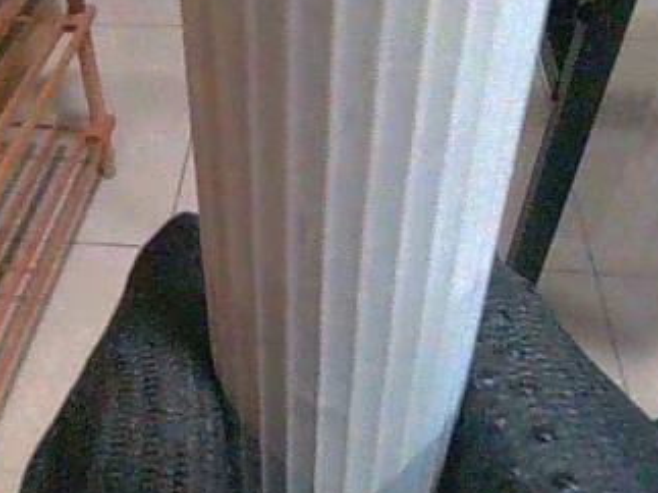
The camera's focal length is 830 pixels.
Question: How far off is the point at (216,375) from whoever took this picture? (Unit: cm)
Answer: 6.9

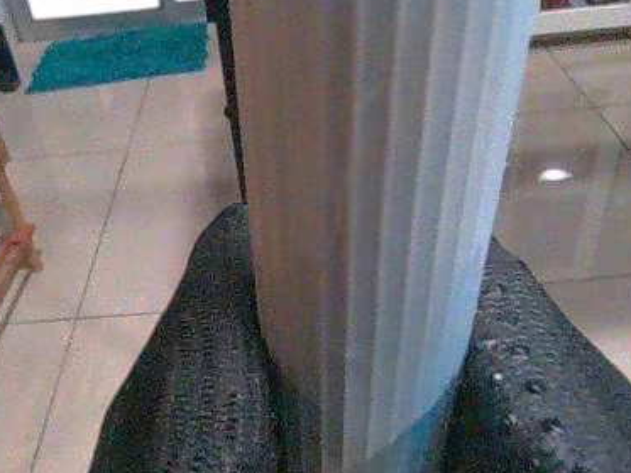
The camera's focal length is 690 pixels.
Question: How far off is the point at (477,443) from whoever took this picture? (Unit: cm)
Answer: 6.5

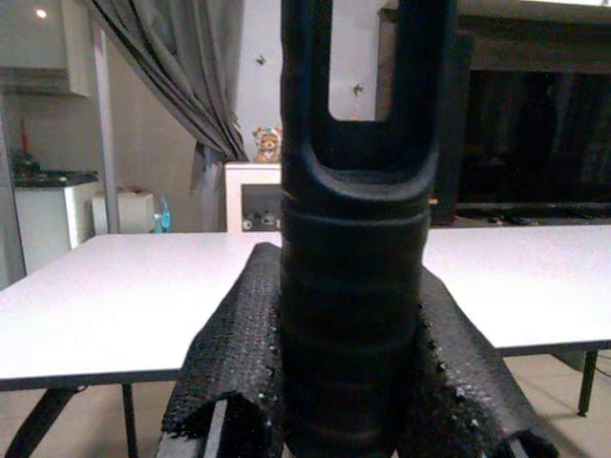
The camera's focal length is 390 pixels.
Question: How far off is the point at (105,357) from whoever took this picture? (Unit: cm)
Answer: 46.6

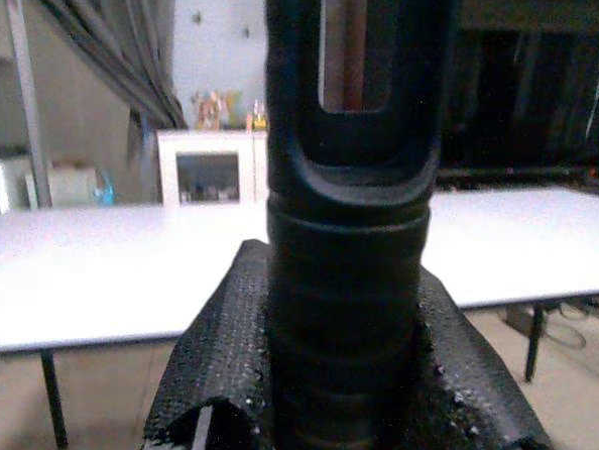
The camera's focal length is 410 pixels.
Question: How far off is the point at (413,343) from whoever took this picture? (Unit: cm)
Answer: 6.7

